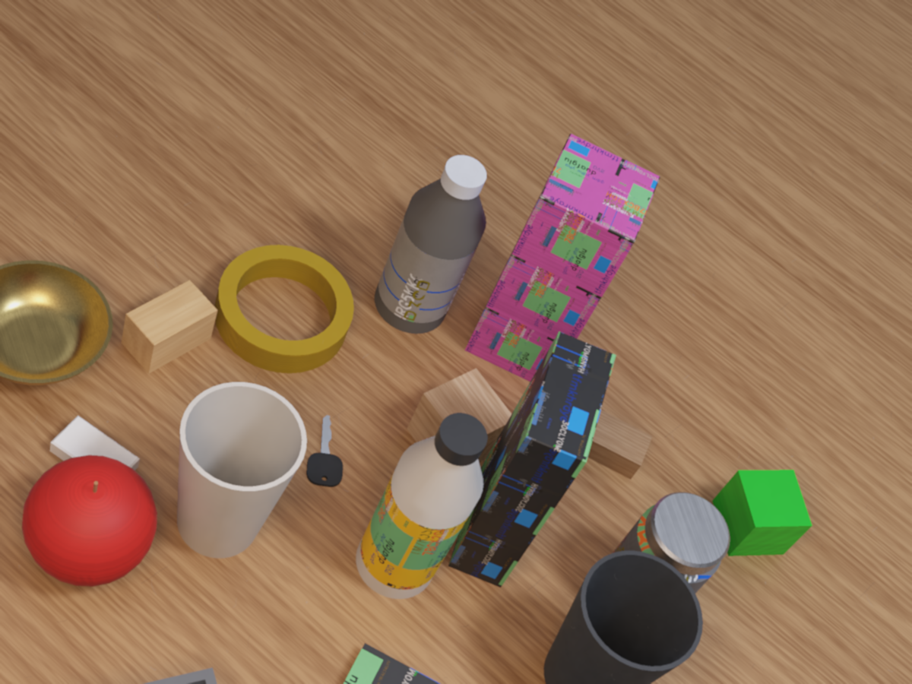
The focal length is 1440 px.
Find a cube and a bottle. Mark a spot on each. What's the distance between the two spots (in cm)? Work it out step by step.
Cube: pixel (763, 511), depth ≈ 106.0 cm
Bottle: pixel (433, 248), depth ≈ 104.4 cm
Difference in the image plane ≈ 30.9 cm
Depth difference = 106.0 - 104.4 = 1.6 cm
Total distance = sqrt(difference in the image plane^2 + depth difference^2) = sqrt(30.9^2 + 1.6^2) = 30.9 cm
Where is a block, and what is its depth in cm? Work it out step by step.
Location: (169, 326)
Edge pixels: (127, 349), (209, 302)
Span in the image = sqrt((209 - 127)^2 + (349 - 302)^2) = 95 px
True span ≈ 6.8 cm
Depth = focal length * true span / span in the image = 1440 * 6.8 / 95 = 103.1 cm
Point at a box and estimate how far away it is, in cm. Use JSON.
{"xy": [534, 458], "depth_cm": 89.1}
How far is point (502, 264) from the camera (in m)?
1.193
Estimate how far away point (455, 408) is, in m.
1.035
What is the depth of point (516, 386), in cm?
112.4
